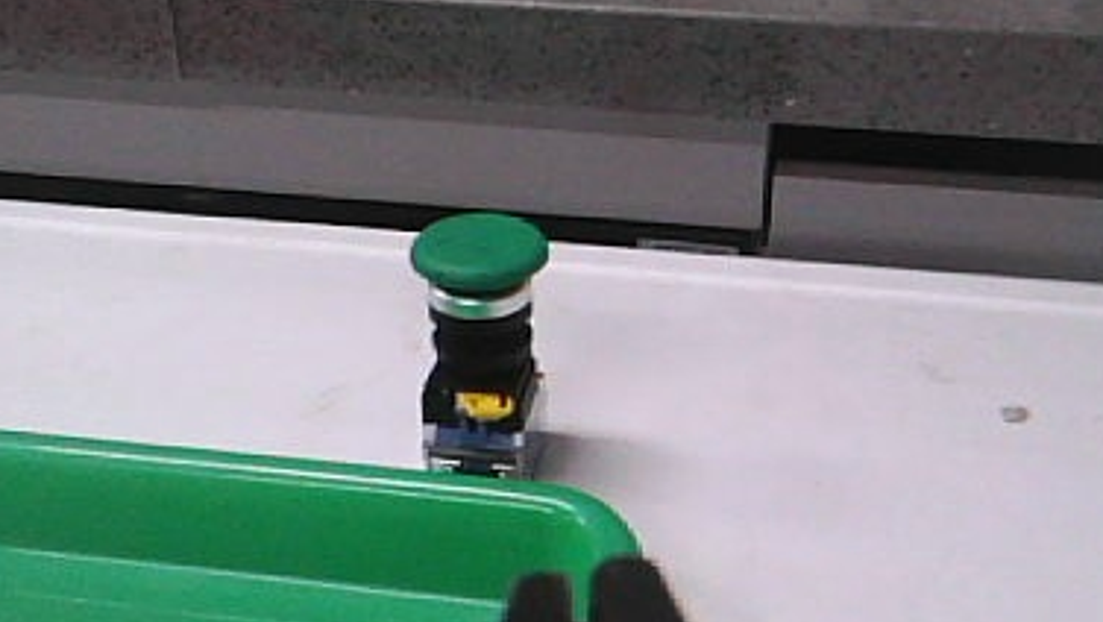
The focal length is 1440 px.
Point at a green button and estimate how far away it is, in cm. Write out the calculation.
Position in the image: (479, 256)
Edge pixels: (412, 255), (547, 255)
Apparent size = 547 - 412 = 135 px
Actual size ≈ 3.7 cm
Depth = focal length * actual size / apparent size = 1440 * 3.7 / 135 = 39.5 cm
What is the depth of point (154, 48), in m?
0.547
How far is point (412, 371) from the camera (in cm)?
48.4
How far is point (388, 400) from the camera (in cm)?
46.8
